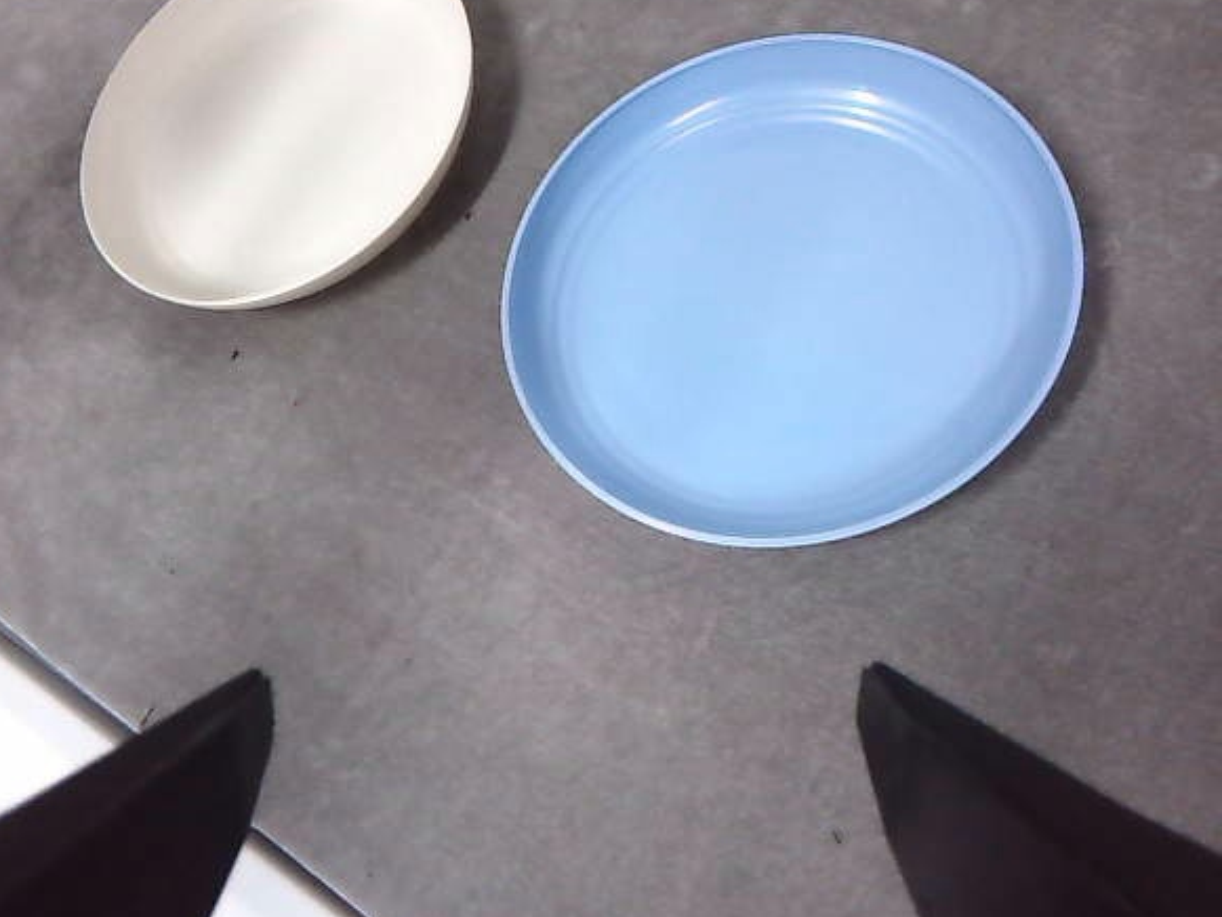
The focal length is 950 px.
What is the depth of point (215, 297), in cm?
41.4
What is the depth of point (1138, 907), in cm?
7.1
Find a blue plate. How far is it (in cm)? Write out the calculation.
Position in the image: (793, 289)
Opposite edges: (531, 422), (1054, 160)
Apparent span = √((1054 − 531)² + (422 − 160)²) = 585 px
True span ≈ 19.7 cm
Distance from the camera = focal length × true span ÷ apparent span = 950 × 19.7 ÷ 585 = 32.0 cm
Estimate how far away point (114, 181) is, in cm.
45.9
